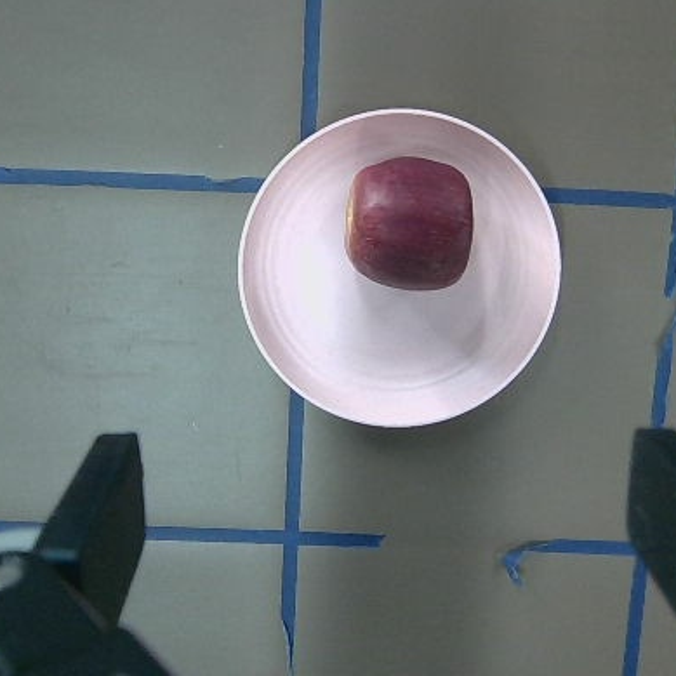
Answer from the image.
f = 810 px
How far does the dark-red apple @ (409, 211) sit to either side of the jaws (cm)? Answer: right 2.7 centimeters
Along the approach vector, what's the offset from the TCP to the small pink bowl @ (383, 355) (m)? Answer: 0.353 meters
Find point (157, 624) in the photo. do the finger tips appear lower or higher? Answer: higher
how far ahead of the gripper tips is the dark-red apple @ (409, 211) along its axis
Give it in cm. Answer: 28.4 centimeters
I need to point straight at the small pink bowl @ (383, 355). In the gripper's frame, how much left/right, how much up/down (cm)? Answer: right 1.8 centimeters / down 10.0 centimeters
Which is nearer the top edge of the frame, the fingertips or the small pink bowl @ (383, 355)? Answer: the small pink bowl @ (383, 355)
